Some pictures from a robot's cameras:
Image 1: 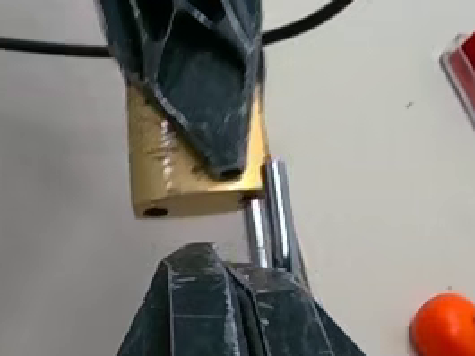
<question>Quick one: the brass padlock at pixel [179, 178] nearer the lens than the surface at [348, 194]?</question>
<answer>yep</answer>
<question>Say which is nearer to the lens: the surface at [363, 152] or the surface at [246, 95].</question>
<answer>the surface at [246, 95]</answer>
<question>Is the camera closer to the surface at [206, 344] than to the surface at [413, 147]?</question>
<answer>yep</answer>
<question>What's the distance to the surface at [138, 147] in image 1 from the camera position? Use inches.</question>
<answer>roughly 4.9 in</answer>
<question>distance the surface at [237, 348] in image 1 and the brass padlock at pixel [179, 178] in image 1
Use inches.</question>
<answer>roughly 2.1 in</answer>
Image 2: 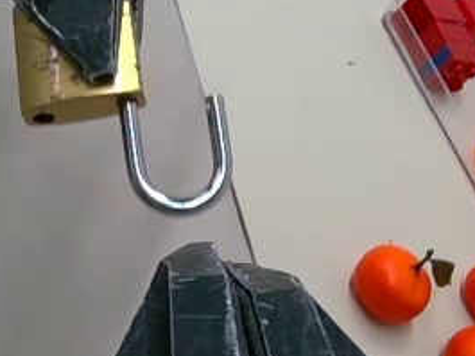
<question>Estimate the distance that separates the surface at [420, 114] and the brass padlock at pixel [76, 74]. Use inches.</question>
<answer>roughly 15.9 in</answer>
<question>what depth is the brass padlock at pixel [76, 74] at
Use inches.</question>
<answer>roughly 5.1 in</answer>
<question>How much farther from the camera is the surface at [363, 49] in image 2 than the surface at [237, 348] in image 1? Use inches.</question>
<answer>17.4 in</answer>
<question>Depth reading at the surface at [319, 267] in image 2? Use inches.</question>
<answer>roughly 14.7 in</answer>
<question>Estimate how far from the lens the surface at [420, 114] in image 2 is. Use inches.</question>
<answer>roughly 19.8 in</answer>
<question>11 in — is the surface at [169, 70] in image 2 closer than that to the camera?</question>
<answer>nope</answer>
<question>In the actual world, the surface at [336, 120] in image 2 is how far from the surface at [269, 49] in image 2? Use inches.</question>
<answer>roughly 2.4 in</answer>
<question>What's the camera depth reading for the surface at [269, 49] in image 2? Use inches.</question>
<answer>roughly 18.0 in</answer>
